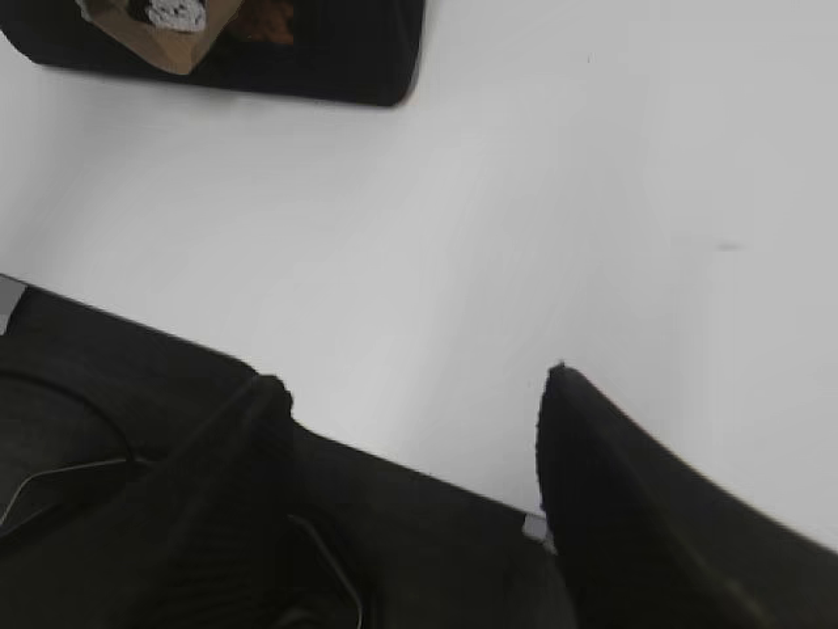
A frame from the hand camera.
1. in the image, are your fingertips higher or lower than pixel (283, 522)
Higher
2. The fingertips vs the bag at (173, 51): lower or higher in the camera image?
Lower
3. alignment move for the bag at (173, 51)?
Left 13.3 centimeters and up 4.4 centimeters
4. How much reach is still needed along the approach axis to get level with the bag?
About 29.9 centimeters
